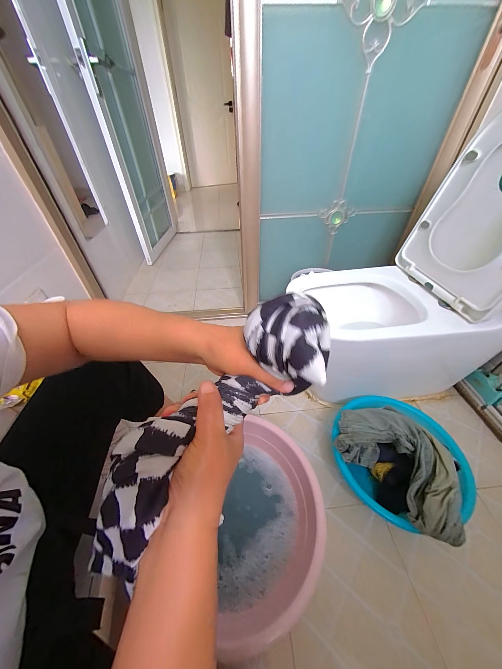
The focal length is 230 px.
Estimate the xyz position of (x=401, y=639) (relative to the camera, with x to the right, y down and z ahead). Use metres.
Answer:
(0.327, 0.662, 0.501)

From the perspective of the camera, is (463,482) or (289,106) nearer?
(463,482)

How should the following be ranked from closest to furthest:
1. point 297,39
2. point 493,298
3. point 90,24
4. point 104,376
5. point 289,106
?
1. point 104,376
2. point 493,298
3. point 297,39
4. point 289,106
5. point 90,24

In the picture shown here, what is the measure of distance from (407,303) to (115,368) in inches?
32.77

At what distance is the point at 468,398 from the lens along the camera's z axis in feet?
2.878

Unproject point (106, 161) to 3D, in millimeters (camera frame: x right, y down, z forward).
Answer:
(-802, -963, 1287)

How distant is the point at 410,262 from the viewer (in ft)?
2.631

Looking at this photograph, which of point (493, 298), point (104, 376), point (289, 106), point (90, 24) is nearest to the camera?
point (104, 376)

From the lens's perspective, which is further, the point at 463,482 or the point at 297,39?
the point at 297,39

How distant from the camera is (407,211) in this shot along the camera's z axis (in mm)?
982

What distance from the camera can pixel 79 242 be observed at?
3.449 ft

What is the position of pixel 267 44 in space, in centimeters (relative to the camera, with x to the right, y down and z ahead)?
(5.1, -87.1, 69.4)

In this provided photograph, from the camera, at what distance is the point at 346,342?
0.613 meters

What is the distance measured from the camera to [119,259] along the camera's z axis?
1603 millimetres

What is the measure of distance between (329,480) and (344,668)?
13.19 inches

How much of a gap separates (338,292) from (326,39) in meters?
0.734

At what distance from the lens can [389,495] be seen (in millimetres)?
629

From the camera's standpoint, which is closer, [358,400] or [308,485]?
[308,485]

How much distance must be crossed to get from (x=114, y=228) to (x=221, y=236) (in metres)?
0.889

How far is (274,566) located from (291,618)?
13.2 centimetres

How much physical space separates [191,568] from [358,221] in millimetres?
1177

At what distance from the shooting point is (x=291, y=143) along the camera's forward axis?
108.8cm

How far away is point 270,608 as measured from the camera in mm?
436
